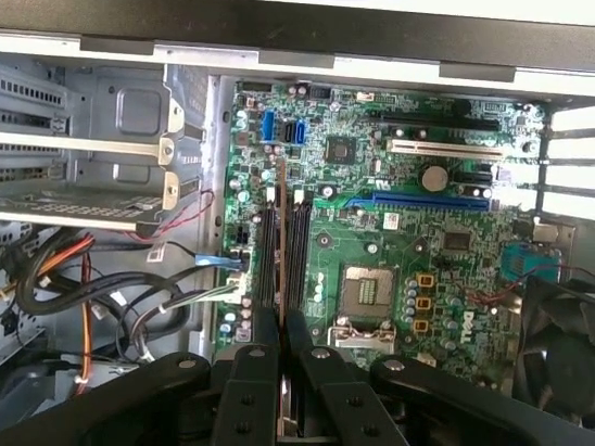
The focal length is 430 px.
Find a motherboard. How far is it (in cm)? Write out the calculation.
Position in the image: (407, 185)
Endpoints: (224, 221), (535, 247)
Size in pixels = √((535 − 224)² + (247 − 221)²) = 312 px
Physical size ≈ 23.7 cm
Distance = focal length × physical size / size in pixels = 430 × 23.7 / 312 = 32.7 cm
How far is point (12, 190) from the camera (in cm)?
26.9
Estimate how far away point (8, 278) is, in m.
0.31
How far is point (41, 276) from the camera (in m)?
0.30
